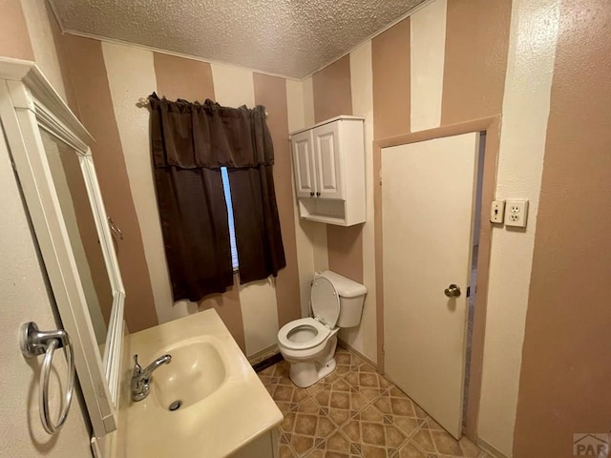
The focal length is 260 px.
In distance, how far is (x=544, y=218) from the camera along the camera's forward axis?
3.45 feet

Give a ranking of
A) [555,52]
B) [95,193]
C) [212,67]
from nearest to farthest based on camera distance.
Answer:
[555,52]
[95,193]
[212,67]

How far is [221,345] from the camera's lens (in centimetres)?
130

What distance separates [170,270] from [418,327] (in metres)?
1.67

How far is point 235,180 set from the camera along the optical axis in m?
1.92

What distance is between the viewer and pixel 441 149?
1.33 m

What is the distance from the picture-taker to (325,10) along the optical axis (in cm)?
132

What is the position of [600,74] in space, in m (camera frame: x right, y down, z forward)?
(0.99, -0.52, 0.87)

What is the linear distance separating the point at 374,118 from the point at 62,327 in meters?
1.73

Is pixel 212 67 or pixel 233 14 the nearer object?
pixel 233 14

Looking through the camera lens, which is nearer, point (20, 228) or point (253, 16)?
point (20, 228)

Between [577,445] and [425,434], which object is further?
[425,434]

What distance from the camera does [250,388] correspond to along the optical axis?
1021mm

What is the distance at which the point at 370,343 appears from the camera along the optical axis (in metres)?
2.05

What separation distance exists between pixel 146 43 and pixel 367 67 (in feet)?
4.39

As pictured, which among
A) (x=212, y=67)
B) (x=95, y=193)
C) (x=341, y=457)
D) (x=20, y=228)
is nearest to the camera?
(x=20, y=228)

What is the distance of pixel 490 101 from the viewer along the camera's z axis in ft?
3.74

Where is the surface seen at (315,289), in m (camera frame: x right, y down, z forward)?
(0.09, 0.52, 2.21)

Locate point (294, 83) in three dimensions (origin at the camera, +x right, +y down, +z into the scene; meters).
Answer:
(-0.09, -1.20, 2.14)

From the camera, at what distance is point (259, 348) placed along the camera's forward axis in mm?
2260

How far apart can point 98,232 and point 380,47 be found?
1767mm

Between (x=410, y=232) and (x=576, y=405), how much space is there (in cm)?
99

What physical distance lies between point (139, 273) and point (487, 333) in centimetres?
205
